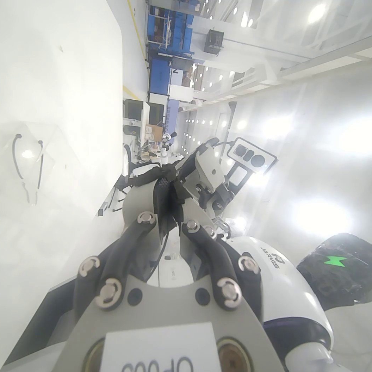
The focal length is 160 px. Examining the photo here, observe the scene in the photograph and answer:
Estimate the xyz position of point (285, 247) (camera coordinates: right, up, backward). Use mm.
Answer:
(2534, -1574, -4317)

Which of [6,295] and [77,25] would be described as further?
[77,25]

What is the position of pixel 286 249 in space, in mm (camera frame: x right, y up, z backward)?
(2540, -1621, -4299)

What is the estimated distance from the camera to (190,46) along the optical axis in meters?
4.455

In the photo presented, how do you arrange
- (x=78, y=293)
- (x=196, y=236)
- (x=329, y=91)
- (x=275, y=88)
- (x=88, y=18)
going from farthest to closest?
1. (x=275, y=88)
2. (x=329, y=91)
3. (x=88, y=18)
4. (x=196, y=236)
5. (x=78, y=293)

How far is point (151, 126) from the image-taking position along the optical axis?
7.664ft

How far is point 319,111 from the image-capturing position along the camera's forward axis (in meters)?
3.743

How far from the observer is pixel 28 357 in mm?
349

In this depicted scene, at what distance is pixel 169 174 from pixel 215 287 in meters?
0.092

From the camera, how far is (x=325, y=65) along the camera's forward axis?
141.36 inches

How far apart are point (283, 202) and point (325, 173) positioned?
1131 mm

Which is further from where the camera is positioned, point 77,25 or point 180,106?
point 180,106

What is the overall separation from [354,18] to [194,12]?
11.054ft

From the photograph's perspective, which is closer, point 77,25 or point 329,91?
point 77,25

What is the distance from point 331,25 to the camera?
3.539 metres

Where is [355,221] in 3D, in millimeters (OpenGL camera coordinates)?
(3059, -635, -3154)

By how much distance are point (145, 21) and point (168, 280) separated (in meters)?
6.016

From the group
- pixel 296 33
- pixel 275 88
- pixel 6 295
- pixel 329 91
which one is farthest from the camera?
pixel 275 88

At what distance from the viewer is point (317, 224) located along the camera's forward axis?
3.698 metres

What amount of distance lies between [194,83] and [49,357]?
7.389 metres

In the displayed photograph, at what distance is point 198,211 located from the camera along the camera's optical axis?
110mm

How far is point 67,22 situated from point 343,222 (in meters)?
4.536

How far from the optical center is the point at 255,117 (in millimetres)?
5323
